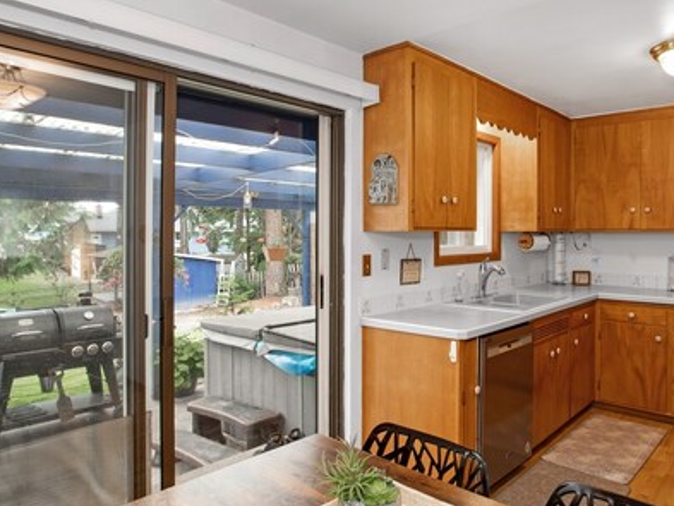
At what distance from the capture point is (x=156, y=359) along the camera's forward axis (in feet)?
7.16

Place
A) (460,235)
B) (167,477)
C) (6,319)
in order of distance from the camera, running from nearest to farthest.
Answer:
(6,319), (167,477), (460,235)

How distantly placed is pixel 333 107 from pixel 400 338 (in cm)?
128

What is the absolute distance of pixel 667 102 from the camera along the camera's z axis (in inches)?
151

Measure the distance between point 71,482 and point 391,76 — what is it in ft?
7.67

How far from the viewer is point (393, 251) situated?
316 centimetres

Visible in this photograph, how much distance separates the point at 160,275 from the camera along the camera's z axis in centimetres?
216

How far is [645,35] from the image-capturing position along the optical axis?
2.52 m

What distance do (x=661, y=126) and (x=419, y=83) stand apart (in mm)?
2406

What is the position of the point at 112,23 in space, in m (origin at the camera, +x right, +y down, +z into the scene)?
(-0.79, -0.81, 1.86)

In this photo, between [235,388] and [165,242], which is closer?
[165,242]

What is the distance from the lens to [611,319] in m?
4.00

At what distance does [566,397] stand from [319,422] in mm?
1844

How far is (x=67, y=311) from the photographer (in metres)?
1.99

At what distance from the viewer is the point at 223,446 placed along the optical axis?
258 cm

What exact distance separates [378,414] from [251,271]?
1.08m

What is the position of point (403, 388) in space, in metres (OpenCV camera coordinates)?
(0.36, 0.72, 2.78)

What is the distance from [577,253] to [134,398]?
410 cm

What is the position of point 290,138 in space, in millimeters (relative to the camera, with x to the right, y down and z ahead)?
(-240, -609, 2767)

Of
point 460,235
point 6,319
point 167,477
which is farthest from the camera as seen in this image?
point 460,235

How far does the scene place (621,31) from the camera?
2494mm

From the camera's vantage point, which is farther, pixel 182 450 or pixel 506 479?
pixel 506 479

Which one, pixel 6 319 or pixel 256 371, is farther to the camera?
pixel 256 371
